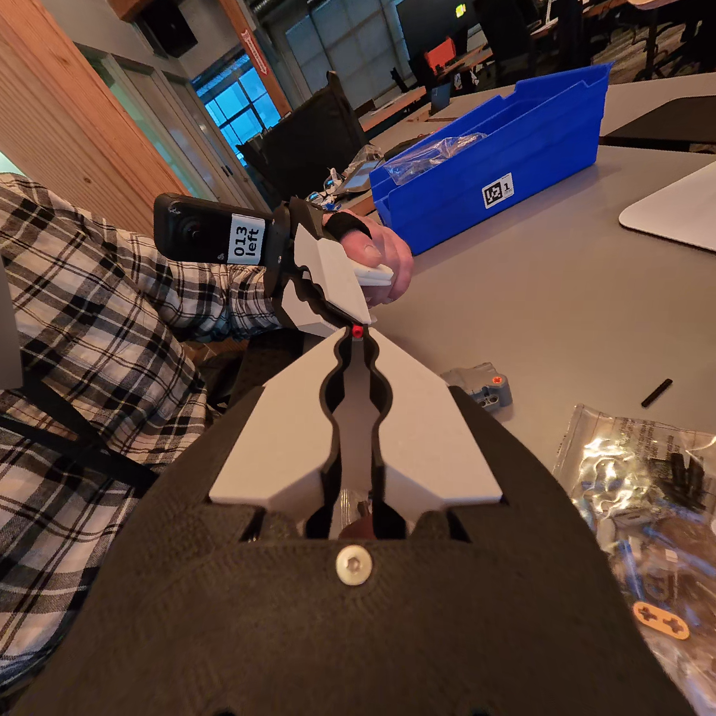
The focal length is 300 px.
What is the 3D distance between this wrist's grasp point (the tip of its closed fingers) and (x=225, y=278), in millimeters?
349

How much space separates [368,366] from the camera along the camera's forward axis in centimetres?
12.7

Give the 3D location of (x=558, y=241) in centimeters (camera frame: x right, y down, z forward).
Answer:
(21.9, -12.6, 32.7)

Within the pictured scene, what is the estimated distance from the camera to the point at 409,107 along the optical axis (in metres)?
1.682

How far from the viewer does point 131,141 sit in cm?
60.5

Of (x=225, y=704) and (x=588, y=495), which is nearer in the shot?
(x=225, y=704)

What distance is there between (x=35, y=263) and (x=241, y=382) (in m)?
0.220

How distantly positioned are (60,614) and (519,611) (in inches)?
12.20

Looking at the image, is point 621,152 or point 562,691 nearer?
point 562,691

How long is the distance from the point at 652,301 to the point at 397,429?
26.5 centimetres

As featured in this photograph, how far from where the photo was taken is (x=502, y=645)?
0.041 metres

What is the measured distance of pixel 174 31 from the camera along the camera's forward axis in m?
4.000

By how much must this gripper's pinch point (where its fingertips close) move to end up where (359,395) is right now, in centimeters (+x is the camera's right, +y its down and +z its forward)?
(0.1, 5.3, 15.3)

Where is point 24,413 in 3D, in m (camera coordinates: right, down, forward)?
(-0.260, 0.043, 0.234)

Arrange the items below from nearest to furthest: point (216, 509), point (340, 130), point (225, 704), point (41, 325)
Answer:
point (225, 704) → point (216, 509) → point (41, 325) → point (340, 130)

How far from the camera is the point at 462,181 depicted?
39.8cm

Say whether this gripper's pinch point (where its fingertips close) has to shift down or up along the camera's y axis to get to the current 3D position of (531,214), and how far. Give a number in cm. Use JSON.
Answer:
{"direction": "up", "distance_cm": 17.2}

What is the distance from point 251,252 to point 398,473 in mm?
246

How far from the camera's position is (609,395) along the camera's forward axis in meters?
0.196

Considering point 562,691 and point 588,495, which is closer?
point 562,691

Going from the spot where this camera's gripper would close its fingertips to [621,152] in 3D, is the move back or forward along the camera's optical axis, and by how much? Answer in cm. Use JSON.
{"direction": "forward", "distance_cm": 24.1}

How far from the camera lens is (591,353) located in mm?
221

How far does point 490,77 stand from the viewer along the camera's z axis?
3.669 metres

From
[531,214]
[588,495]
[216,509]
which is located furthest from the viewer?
[531,214]

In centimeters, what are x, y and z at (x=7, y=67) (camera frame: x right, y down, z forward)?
(-55.1, -45.7, 47.3)

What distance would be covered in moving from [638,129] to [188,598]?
0.654 metres

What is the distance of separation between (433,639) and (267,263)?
264mm
